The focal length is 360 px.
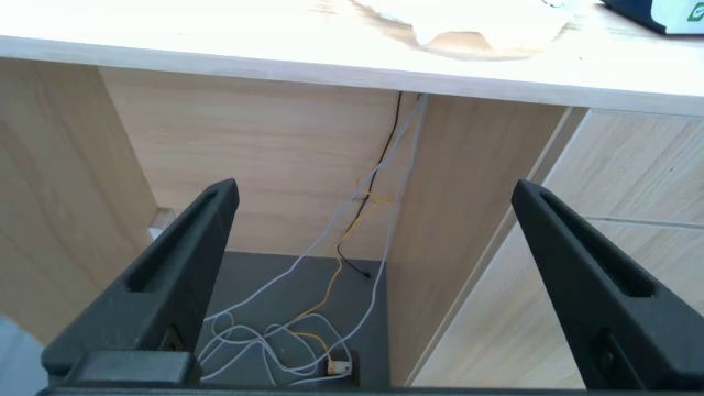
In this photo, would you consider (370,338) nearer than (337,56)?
No

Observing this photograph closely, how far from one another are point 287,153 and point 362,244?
1.355 ft

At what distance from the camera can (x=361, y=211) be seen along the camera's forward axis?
109.2cm

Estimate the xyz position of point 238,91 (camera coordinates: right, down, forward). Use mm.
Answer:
(-258, -257, 839)

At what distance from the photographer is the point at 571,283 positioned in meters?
0.100

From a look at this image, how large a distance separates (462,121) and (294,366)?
808 mm

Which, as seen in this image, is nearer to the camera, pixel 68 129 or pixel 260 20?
pixel 260 20

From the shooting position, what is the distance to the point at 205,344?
1063 millimetres

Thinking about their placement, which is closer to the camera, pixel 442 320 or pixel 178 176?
pixel 442 320

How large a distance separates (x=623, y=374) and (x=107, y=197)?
101.7 centimetres

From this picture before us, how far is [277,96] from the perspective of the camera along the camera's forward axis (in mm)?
841

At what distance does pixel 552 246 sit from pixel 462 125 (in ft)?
1.703

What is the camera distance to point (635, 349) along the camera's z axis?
0.251ft

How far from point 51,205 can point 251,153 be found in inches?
16.81

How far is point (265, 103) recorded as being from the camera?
856 mm

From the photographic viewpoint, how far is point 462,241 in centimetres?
56.0

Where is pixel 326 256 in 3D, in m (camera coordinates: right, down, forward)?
(-0.086, 0.180, 1.259)

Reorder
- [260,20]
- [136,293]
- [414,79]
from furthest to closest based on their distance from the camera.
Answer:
[260,20]
[414,79]
[136,293]

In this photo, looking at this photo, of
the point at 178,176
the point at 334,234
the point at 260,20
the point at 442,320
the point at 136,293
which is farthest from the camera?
the point at 334,234

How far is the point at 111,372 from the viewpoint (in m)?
0.065

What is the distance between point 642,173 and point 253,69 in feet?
1.151

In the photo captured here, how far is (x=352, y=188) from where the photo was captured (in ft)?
3.384

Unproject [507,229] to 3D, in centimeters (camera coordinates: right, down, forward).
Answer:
(17.8, 2.9, 41.9)
